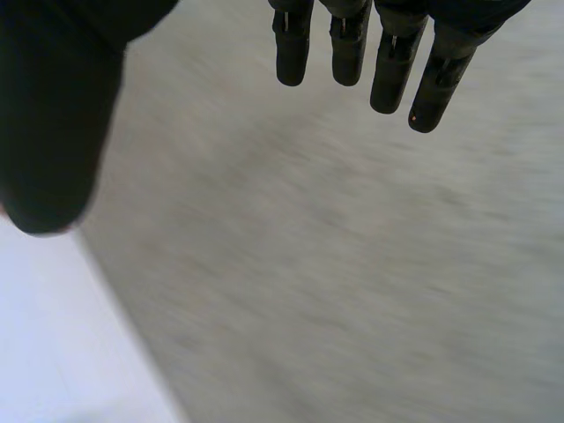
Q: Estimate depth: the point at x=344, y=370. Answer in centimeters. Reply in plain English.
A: It's about 53.5 cm away.
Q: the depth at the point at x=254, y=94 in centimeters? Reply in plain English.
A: The camera is 68.6 cm from the point at x=254, y=94.
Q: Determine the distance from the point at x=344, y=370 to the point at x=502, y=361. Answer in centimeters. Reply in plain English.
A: Close to 23.2 cm.
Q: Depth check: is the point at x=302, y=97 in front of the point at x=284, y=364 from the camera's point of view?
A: No
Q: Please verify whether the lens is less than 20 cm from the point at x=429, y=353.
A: No
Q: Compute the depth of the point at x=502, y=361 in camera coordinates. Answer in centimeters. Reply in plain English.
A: The camera is 50.6 cm from the point at x=502, y=361.
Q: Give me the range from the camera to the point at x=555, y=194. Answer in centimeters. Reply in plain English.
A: 55.4 cm.
